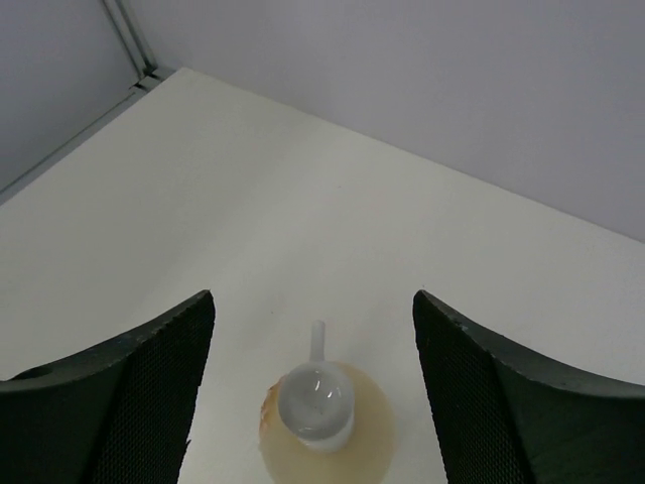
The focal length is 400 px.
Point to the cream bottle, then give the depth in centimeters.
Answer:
(323,421), 15.2 centimeters

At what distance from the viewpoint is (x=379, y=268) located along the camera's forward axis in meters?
0.395

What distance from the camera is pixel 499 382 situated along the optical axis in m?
0.082

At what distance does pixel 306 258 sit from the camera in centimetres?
40.6

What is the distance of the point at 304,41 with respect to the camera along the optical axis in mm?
441

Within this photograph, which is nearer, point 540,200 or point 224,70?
point 540,200

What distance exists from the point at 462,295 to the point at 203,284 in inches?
9.98

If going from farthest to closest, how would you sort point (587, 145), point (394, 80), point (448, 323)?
point (394, 80) → point (587, 145) → point (448, 323)

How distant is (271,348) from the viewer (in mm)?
356

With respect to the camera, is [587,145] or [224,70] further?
[224,70]

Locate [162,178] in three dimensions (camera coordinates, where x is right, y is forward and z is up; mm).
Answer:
(-196, 482, 81)

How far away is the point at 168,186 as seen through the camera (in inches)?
18.71

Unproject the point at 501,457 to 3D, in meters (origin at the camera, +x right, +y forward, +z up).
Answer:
(0.037, 0.082, -0.044)

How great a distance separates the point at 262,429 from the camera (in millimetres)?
213

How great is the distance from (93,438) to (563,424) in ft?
0.267

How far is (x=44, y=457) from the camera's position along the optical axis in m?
0.061

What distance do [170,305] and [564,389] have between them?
37.5 centimetres

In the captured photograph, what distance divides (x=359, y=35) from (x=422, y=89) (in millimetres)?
84
